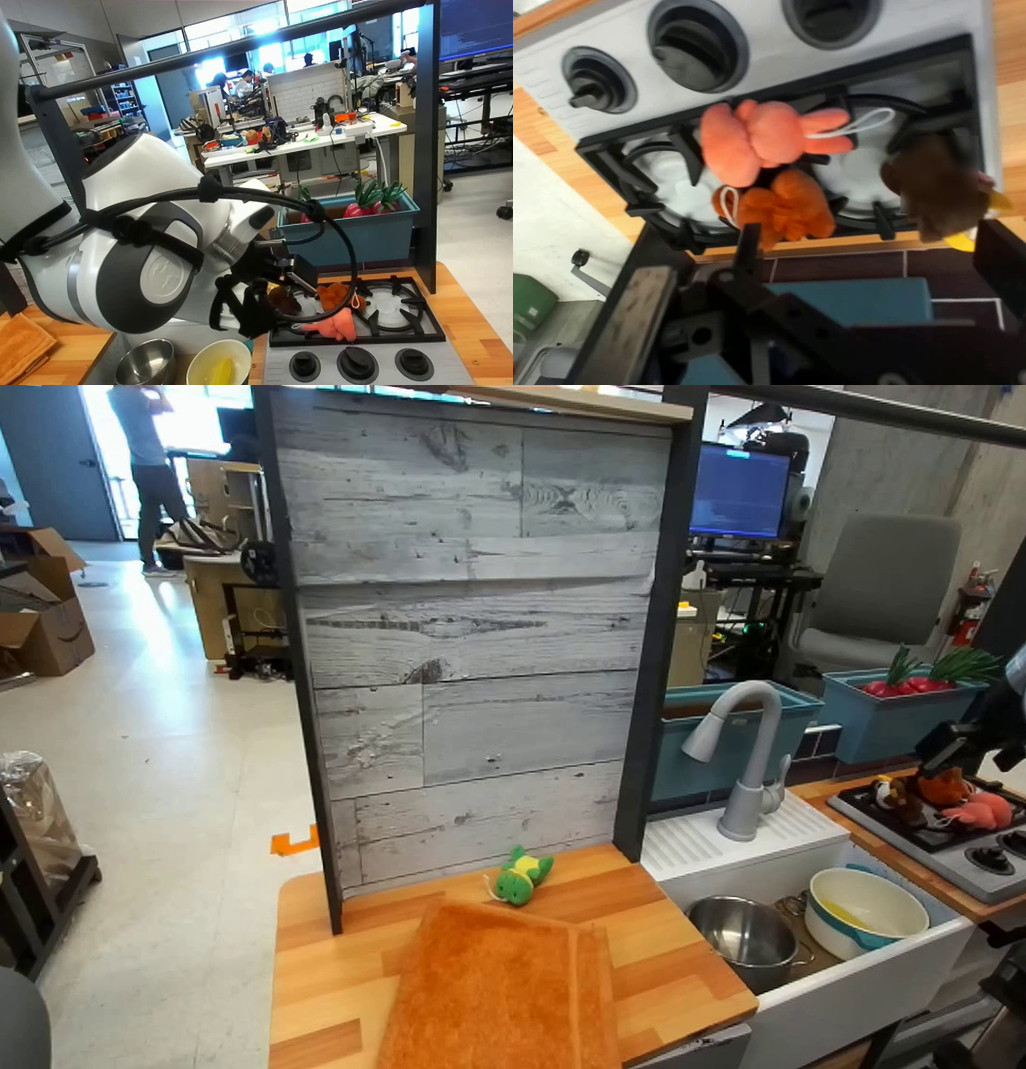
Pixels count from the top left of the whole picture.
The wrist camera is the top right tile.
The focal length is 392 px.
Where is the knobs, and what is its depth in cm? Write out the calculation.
Location: (693, 50)
Edge pixels: (649, 46), (748, 46)
Size in pixels = 748 − 649 = 99 px
True size ≈ 5.2 cm
Distance = focal length × true size / size in pixels = 392 × 5.2 / 99 = 20.6 cm
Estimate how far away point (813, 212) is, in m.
0.251
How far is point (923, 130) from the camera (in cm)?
21.5
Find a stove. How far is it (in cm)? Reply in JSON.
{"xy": [764, 53], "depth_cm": 21.5}
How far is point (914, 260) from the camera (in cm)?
34.5
